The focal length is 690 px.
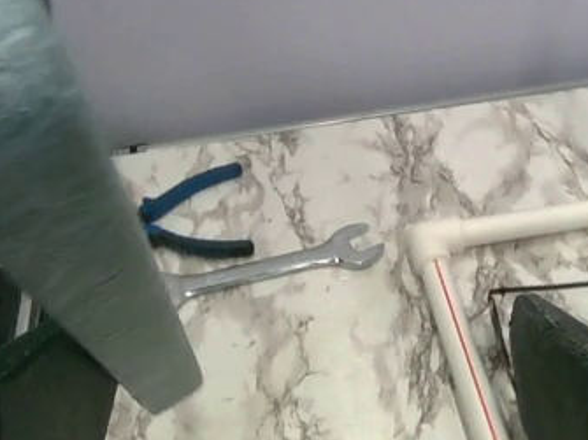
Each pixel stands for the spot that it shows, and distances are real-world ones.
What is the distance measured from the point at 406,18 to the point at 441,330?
35.4 centimetres

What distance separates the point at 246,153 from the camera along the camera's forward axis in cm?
74.1

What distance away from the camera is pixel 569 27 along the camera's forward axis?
76.2 cm

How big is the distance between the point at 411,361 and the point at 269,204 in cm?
22.2

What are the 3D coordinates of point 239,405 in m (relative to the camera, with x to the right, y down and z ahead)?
(-0.042, 0.146, 0.546)

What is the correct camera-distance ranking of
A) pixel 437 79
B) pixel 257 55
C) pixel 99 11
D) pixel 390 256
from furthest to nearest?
pixel 437 79
pixel 257 55
pixel 99 11
pixel 390 256

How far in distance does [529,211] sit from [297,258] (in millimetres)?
215

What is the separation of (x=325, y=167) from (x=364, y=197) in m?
0.059

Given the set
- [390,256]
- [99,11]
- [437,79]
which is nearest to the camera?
[390,256]

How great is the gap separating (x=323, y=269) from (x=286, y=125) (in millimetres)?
208

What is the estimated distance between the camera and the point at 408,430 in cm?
51.5

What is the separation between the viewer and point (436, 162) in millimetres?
702

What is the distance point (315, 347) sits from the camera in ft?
1.876

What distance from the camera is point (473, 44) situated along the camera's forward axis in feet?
2.506

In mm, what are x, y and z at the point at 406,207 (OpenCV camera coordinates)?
(110, -12, 665)

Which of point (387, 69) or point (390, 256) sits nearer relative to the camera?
point (390, 256)

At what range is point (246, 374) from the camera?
1.851 ft

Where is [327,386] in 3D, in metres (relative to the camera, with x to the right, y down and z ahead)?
(0.027, 0.133, 0.548)

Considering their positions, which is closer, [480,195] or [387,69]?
[480,195]

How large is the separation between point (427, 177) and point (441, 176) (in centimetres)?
1.5

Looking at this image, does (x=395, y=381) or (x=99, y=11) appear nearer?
(x=395, y=381)

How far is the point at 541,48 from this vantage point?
0.778m

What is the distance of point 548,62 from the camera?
794 millimetres
